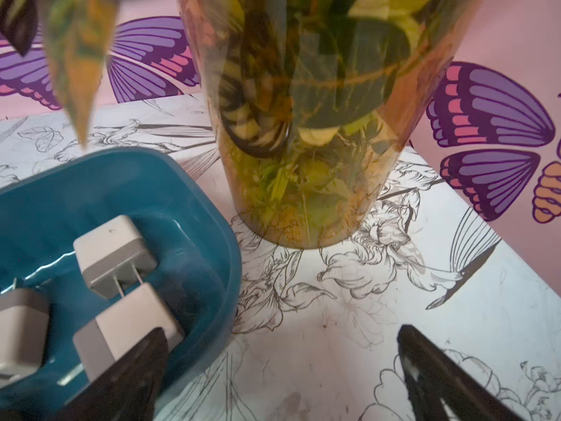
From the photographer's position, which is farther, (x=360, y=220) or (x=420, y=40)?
(x=360, y=220)

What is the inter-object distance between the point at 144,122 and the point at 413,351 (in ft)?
1.213

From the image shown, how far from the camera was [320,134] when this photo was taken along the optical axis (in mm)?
121

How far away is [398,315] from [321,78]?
6.47 inches

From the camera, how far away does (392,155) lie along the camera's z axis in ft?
0.494

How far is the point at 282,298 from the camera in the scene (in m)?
0.184

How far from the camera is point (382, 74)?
3.92 inches

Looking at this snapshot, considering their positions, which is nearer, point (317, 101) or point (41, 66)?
point (317, 101)

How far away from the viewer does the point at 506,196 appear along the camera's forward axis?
0.802 ft

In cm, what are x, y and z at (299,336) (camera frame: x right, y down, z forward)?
(1.4, 8.3, 16.8)

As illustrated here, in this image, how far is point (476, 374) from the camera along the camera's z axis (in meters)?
0.156

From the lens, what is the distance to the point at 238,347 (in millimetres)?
164

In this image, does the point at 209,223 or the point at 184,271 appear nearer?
the point at 209,223

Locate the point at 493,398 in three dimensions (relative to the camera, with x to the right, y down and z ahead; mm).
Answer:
(55, 46, 61)

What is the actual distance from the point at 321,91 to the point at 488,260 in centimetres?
21.5

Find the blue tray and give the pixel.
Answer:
(206, 226)

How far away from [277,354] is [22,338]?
0.159 m

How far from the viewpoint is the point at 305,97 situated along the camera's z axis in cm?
10.6
